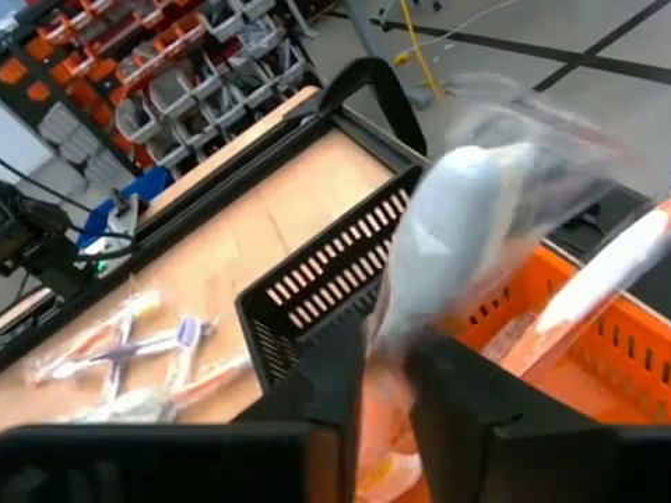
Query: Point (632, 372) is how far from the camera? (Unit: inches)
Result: 7.0 inches
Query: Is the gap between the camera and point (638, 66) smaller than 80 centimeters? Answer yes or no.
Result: no
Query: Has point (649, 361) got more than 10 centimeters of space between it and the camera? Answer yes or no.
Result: yes
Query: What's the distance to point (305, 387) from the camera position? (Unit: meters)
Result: 0.067 meters
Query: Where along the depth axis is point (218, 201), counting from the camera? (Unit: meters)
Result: 0.528 meters
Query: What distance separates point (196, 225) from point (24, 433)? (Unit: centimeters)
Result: 51.7 centimeters
